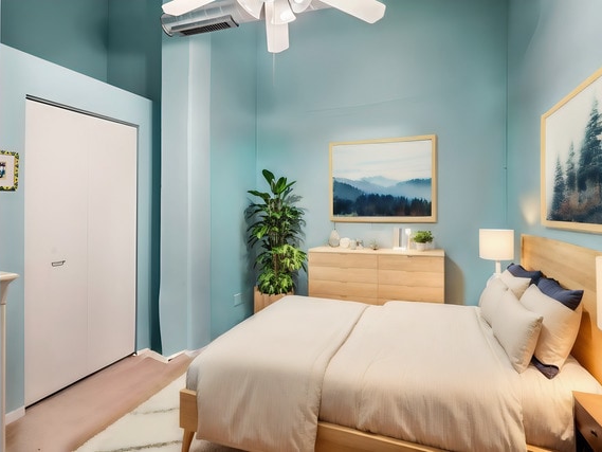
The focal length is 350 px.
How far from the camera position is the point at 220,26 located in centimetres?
316

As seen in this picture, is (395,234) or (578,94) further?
(395,234)

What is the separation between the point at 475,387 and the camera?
1.50 m

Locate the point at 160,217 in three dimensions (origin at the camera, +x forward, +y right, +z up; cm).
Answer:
(358, -143, 9)

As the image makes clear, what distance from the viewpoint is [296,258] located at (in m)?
4.09

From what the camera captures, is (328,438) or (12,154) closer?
(328,438)

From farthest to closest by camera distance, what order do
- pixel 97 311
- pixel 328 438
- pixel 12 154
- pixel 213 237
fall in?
pixel 213 237
pixel 97 311
pixel 12 154
pixel 328 438

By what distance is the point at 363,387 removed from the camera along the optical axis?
162 cm

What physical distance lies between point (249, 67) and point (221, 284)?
266cm

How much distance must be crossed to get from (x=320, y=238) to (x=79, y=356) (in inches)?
104

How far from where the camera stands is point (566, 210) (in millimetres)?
2013

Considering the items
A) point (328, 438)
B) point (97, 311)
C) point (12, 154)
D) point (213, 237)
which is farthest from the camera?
point (213, 237)

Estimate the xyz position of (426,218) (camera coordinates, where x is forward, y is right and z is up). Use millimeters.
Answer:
(3839, 1422, 83)

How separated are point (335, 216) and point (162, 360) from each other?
2397 mm

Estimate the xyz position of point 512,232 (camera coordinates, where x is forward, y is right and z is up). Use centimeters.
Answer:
(291, 183, -5)

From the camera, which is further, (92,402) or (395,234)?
(395,234)

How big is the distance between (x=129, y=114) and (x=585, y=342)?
379cm

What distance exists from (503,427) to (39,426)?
2.74m

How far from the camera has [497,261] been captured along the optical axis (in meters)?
3.04

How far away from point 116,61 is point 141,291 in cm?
258

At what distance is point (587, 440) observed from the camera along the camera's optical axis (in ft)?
4.22

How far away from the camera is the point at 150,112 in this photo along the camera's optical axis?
355 centimetres

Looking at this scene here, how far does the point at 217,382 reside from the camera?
181 cm
